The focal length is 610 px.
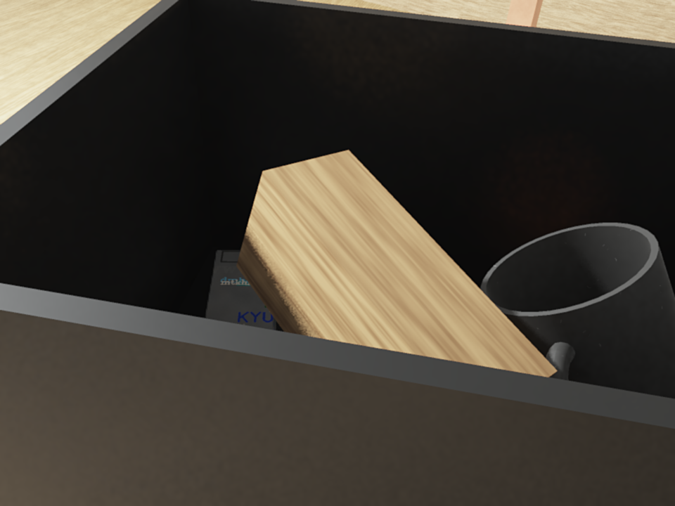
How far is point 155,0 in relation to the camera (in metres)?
3.765

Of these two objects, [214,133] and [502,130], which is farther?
[214,133]

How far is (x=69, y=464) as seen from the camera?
231 millimetres

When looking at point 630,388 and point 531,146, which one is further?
point 531,146

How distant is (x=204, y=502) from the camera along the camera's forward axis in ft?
0.756

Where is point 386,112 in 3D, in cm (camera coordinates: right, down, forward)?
(3.5, -9.9, 43.3)

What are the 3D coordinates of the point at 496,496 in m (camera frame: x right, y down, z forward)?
(0.050, 0.077, 0.193)

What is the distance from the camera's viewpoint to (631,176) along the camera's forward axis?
429 millimetres

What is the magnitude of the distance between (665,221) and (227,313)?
0.324 m

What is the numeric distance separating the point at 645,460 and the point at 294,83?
337 mm

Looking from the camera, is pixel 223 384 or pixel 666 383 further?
pixel 666 383

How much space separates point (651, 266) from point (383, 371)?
15.3cm

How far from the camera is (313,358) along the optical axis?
0.559ft

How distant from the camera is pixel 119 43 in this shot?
0.333m

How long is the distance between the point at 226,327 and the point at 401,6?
401.7cm

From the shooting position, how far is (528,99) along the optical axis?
40.8cm

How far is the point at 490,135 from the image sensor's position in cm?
43.0

